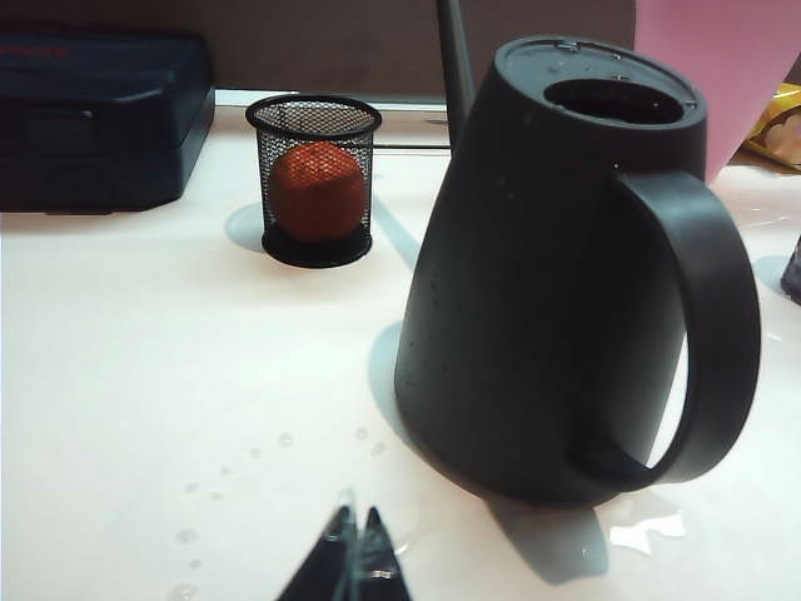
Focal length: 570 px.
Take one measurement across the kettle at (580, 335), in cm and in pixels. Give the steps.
Real size ≈ 20.0 cm
Edge pixels: (560, 504), (615, 46)
Apparent size = sqrt((615 - 560)^2 + (504 - 46)^2) = 461 px
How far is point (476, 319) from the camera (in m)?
0.228
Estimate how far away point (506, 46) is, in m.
0.233
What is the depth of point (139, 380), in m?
0.306
